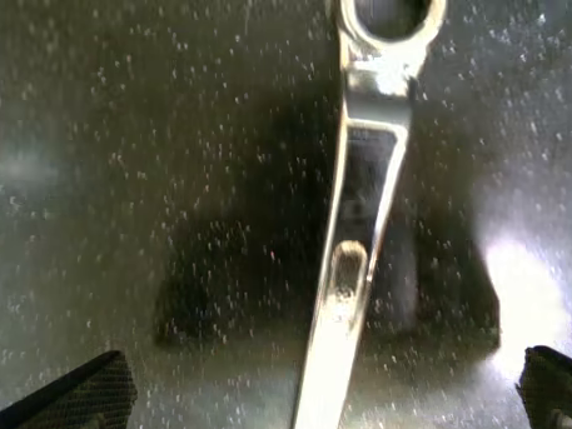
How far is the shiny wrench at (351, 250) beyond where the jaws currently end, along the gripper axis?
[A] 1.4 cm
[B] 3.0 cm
[A]
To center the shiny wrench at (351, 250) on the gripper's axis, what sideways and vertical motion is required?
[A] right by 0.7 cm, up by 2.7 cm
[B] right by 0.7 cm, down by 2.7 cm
[A]
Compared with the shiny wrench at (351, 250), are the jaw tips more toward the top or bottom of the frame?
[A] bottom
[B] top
[A]
